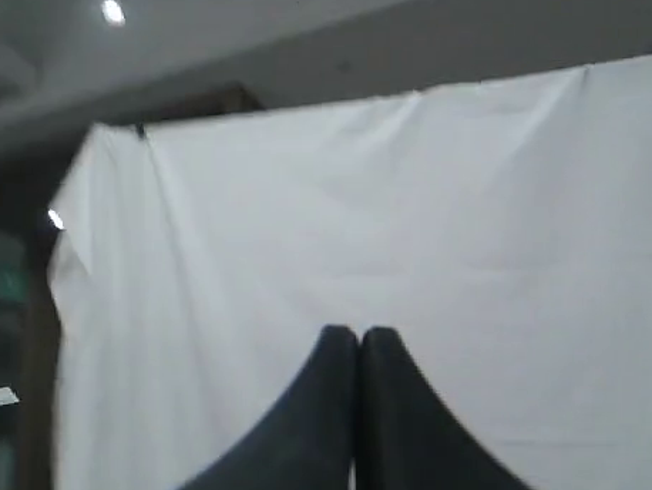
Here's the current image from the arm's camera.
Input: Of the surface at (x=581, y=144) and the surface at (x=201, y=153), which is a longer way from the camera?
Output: The surface at (x=201, y=153) is more distant.
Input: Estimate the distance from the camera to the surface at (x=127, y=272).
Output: Somewhere near 115.1 centimeters.
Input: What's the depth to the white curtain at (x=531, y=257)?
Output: The camera is 102.8 centimeters from the white curtain at (x=531, y=257).
